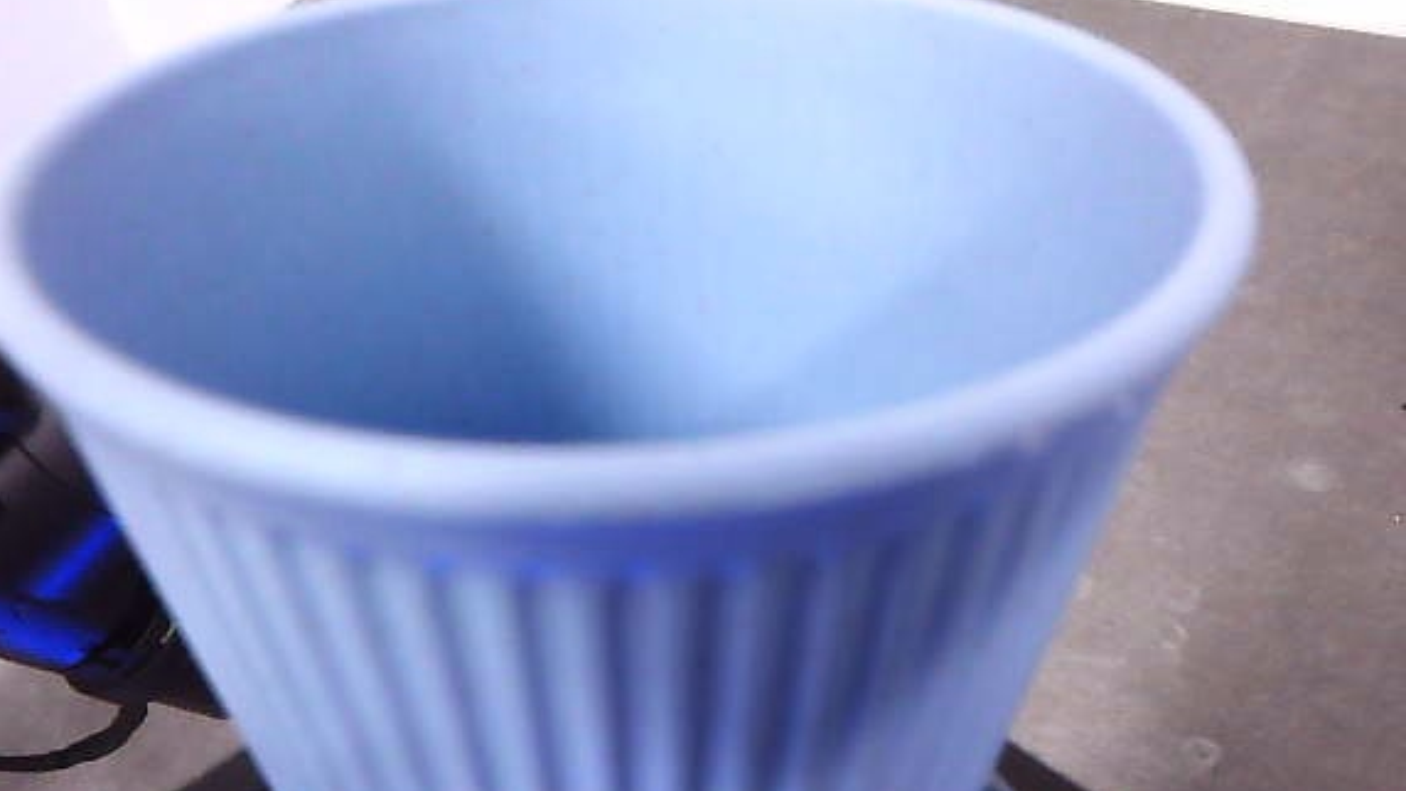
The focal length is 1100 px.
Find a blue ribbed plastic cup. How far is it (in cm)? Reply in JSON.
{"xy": [605, 386], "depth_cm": 12.0}
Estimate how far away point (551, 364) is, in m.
0.12
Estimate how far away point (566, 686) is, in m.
0.06
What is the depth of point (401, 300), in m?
0.11
